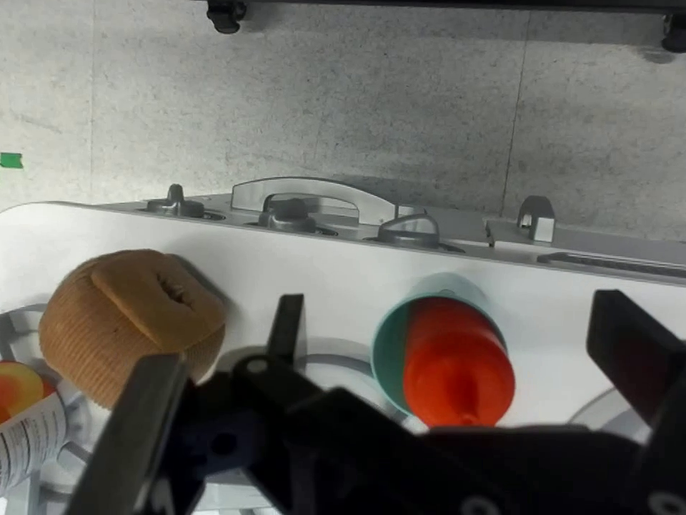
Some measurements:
Which one is closer up, the spot at pixel (x=121, y=356) or the spot at pixel (x=446, y=395)? -> the spot at pixel (x=446, y=395)
Find how much deeper the spot at pixel (x=164, y=31) is than the spot at pixel (x=522, y=153) in this image. -> 10.5 cm
camera to the spot at pixel (x=81, y=243) longer than camera to the spot at pixel (x=361, y=128)? -> no
Any idea how far the spot at pixel (x=164, y=31) is from the spot at pixel (x=522, y=153)? -> 52.3 cm
What distance is the spot at pixel (x=549, y=339) from the camera at? -> 24.3 cm
